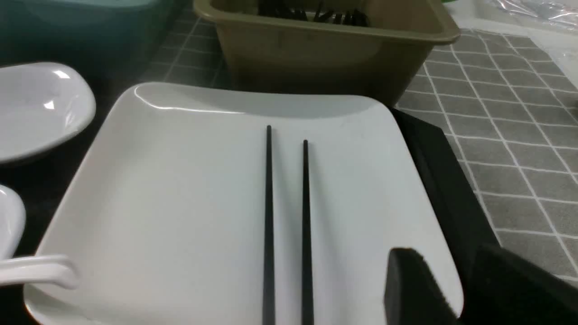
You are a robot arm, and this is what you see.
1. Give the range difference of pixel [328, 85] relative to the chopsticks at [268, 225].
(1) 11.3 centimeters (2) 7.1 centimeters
1
